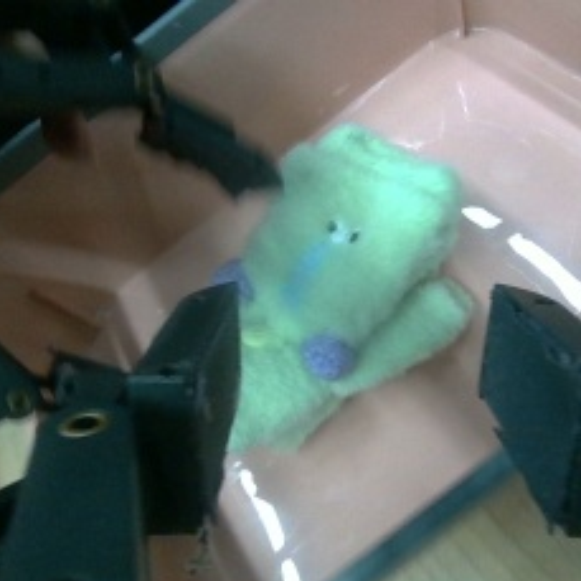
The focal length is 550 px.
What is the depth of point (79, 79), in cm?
13.2
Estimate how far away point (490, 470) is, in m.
0.10
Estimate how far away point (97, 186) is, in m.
0.23
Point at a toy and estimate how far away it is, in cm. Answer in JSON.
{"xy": [343, 272], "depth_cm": 17.7}
